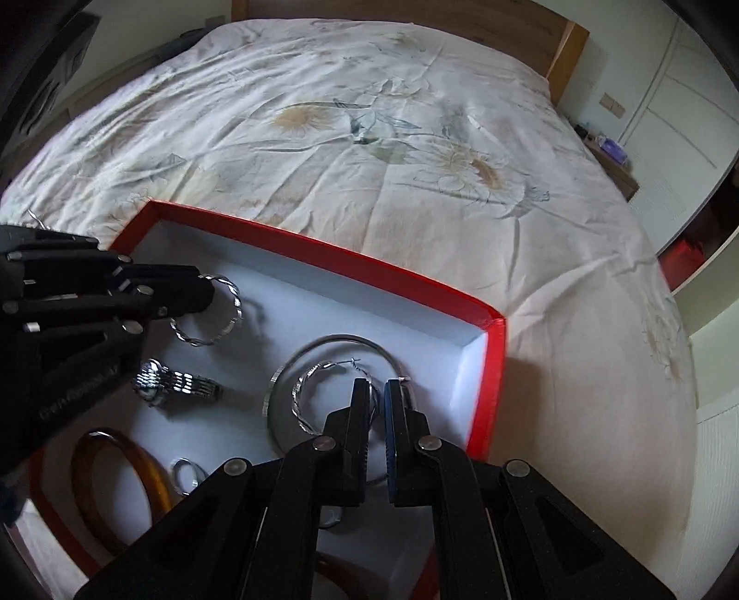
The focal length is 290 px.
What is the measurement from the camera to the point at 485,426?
0.09 meters

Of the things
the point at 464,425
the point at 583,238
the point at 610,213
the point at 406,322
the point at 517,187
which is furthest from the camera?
the point at 610,213

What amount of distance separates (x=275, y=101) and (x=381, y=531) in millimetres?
419

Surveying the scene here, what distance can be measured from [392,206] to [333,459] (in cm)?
16.1

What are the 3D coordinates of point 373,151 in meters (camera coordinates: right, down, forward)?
(-0.003, -0.144, 0.222)

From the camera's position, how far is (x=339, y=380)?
0.415 feet

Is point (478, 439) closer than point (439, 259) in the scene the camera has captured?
Yes

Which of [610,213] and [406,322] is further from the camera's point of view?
[610,213]

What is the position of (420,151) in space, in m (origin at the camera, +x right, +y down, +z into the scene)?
(0.042, -0.154, 0.235)

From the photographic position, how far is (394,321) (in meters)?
0.14

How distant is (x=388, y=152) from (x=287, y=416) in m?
0.23

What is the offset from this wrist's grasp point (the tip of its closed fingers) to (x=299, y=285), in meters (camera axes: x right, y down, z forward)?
(-0.039, -0.051, 0.008)

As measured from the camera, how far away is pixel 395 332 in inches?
5.41

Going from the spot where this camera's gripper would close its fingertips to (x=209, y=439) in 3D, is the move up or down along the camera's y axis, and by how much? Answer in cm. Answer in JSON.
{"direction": "down", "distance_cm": 2.1}

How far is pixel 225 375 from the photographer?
119mm

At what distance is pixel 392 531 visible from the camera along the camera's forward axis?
3.91 inches

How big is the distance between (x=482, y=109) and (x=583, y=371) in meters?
0.47

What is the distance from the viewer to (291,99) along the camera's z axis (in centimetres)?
27.0

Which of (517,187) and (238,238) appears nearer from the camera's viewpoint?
(238,238)

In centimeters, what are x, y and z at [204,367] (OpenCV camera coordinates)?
(-8.3, 2.5, 11.8)

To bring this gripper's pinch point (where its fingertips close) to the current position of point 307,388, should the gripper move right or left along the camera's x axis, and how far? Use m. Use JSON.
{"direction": "left", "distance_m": 0.032}

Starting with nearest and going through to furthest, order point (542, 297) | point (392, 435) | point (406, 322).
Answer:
point (392, 435) < point (406, 322) < point (542, 297)

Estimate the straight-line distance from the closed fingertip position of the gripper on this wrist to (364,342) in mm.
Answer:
25

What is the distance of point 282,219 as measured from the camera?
164 mm

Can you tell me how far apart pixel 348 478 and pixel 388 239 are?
134 millimetres

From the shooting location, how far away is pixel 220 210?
0.16 meters

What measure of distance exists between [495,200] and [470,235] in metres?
0.06
